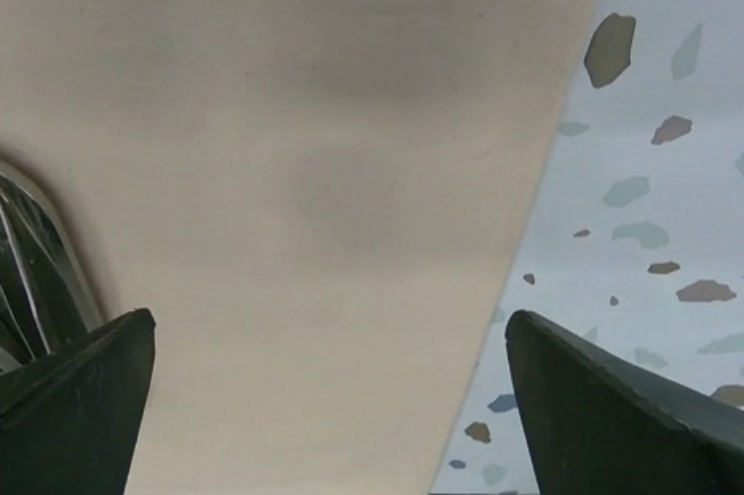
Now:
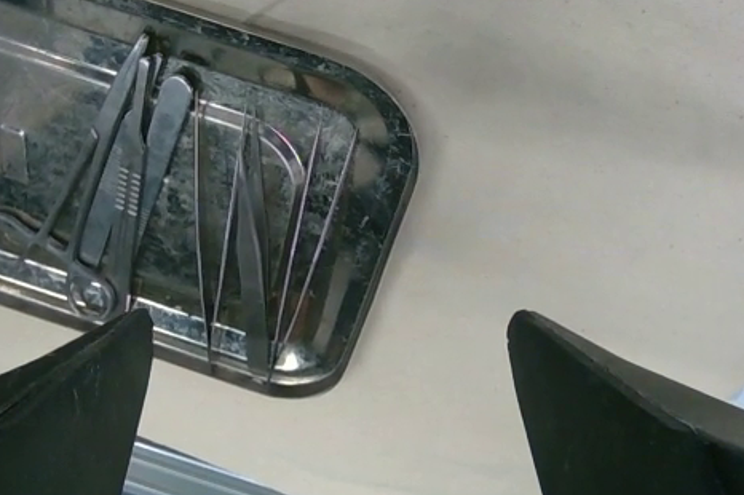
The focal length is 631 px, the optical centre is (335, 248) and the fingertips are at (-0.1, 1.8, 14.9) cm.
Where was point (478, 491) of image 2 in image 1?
[333, 465]
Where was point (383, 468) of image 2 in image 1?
[240, 470]
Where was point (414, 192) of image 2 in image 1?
[64, 232]
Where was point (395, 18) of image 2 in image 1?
out of view
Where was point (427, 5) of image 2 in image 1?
out of view
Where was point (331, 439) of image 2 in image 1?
[177, 459]
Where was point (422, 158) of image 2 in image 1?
[60, 199]
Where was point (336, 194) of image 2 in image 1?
[14, 250]
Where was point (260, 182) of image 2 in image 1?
out of view
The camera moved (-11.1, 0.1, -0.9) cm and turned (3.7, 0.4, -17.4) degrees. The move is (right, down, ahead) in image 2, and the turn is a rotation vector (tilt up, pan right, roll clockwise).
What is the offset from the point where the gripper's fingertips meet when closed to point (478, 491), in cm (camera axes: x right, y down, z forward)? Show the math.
In image 1: (333, 465)
Lens distortion: small
With the camera's turn undone = (333, 465) rotated by (-3.7, -0.4, 17.4) degrees = (256, 500)
Disparity in x = 256 - 478 = -222 px
Pixels from centre = 256 - 335 = -79 px
Depth = (focal length × move right - pixels from centre × move ahead) / disparity = (631 × (-11.1) - (-79) × (-0.9)) / (-222) = (-7004.1 - 71.1) / (-222) = -7075.2 / (-222) = 31.9 cm
Right of the camera = (x - centre x) × depth / focal length = (478 - 335) × 31.9 / 631 = 7.2 cm
Down from the camera = (y - centre y) × depth / focal length = (491 - 248) × 31.9 / 631 = 12.3 cm
Offset = (right, down, depth) - fingertips = (7.2, 12.3, 31.9) - (-0.1, 1.8, 14.9) = (7.3, 10.5, 17.0) cm
Would closing now pinch that exact spot? no
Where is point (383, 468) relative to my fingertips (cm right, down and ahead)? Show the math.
In image 1: (240, 470)
Lens distortion: small
With the camera's turn undone = (240, 470) rotated by (-3.7, -0.4, 17.4) degrees = (163, 476)
Disparity in x = 163 - 383 = -220 px
Pixels from centre = 163 - 335 = -172 px
Depth = (focal length × move right - pixels from centre × move ahead) / disparity = (631 × (-11.1) - (-172) × (-0.9)) / (-220) = (-7004.1 - 154.8) / (-220) = -7158.9 / (-220) = 32.5 cm
Right of the camera = (x - centre x) × depth / focal length = (383 - 335) × 32.5 / 631 = 2.5 cm
Down from the camera = (y - centre y) × depth / focal length = (468 - 248) × 32.5 / 631 = 11.3 cm
Offset = (right, down, depth) - fingertips = (2.5, 11.3, 32.5) - (-0.1, 1.8, 14.9) = (2.6, 9.5, 17.6) cm
Would closing now pinch that exact spot? no
